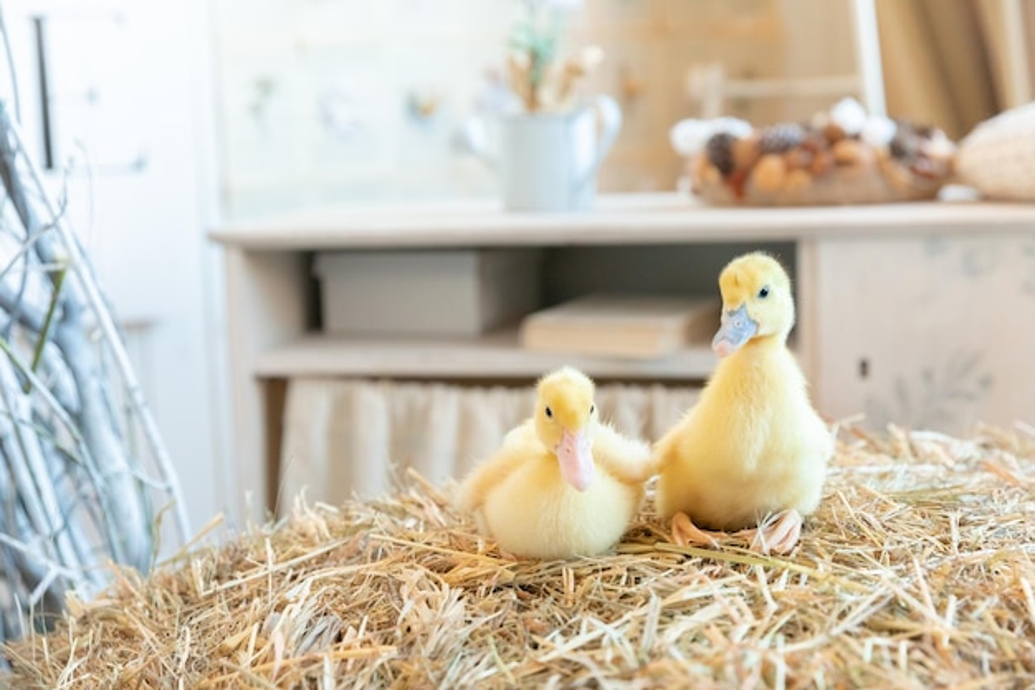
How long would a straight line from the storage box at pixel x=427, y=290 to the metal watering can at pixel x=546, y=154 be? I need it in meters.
Roughly 0.270 m.

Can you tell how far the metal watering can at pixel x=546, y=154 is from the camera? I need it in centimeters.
Roughly 302.0 cm.

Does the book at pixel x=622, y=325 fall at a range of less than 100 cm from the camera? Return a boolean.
False

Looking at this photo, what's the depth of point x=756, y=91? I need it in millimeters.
Roughly 3656 mm.

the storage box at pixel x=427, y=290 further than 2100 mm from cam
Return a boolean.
True

